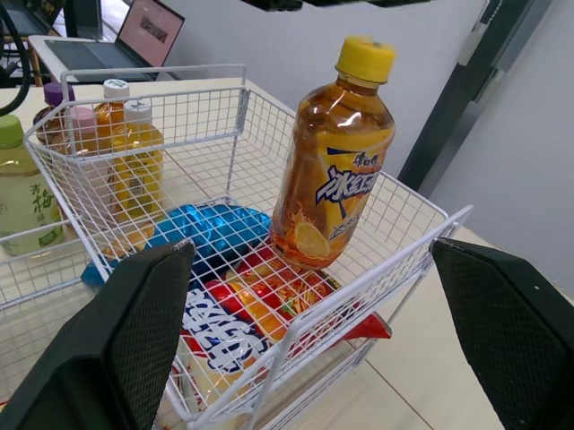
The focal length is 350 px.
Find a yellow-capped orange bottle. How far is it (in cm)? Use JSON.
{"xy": [343, 130], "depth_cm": 19.1}
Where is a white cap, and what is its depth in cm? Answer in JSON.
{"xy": [114, 87], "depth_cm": 39.8}
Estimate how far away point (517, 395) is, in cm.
6.7
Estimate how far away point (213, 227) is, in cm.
33.8
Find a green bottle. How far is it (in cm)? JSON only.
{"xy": [29, 205], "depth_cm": 33.8}
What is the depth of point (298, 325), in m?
0.131
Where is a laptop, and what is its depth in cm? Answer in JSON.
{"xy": [152, 26], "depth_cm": 111.8}
